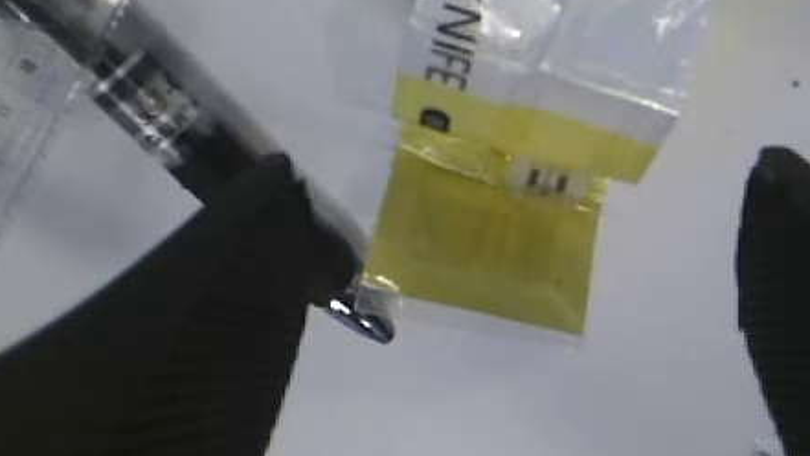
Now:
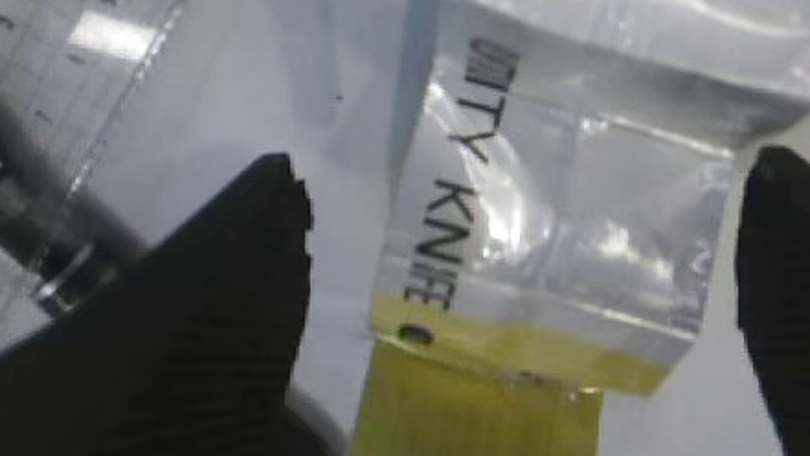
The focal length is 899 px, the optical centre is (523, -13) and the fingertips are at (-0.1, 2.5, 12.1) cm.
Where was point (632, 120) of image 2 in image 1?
out of view
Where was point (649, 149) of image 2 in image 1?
out of view
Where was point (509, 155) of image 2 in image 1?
out of view
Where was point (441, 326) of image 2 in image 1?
[458, 108]
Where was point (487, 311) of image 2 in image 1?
[499, 90]
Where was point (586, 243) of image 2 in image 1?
[587, 30]
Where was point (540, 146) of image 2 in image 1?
out of view
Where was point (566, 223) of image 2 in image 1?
[570, 11]
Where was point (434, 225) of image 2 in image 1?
[453, 9]
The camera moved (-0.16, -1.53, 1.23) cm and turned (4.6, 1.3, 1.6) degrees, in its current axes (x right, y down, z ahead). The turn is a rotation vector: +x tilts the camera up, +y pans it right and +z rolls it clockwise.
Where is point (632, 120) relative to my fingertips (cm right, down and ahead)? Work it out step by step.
Same point in image 1: out of view, so can't triangulate
Depth by eye ≈ 10.5 cm
Right of the camera = (x - centre x) * depth / focal length = (632 - 523) * 10.5 / 899 = 1.3 cm
Down from the camera = (y - centre y) * depth / focal length = (120 - (-13)) * 10.5 / 899 = 1.6 cm
From the fingertips = (right, down, depth) - fingertips = (1.3, 1.6, 10.5) - (-0.1, 2.5, 12.1) = (1.4, -0.9, -1.6) cm
Between the fingers? maybe
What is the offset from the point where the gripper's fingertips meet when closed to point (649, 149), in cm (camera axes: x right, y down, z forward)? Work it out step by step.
Same point in image 1: out of view, so can't triangulate
Depth by eye ≈ 10.6 cm
Right of the camera = (x - centre x) * depth / focal length = (649 - 523) * 10.6 / 899 = 1.5 cm
Down from the camera = (y - centre y) * depth / focal length = (149 - (-13)) * 10.6 / 899 = 1.9 cm
From the fingertips = (right, down, depth) - fingertips = (1.5, 1.9, 10.6) - (-0.1, 2.5, 12.1) = (1.6, -0.6, -1.5) cm
Between the fingers? maybe
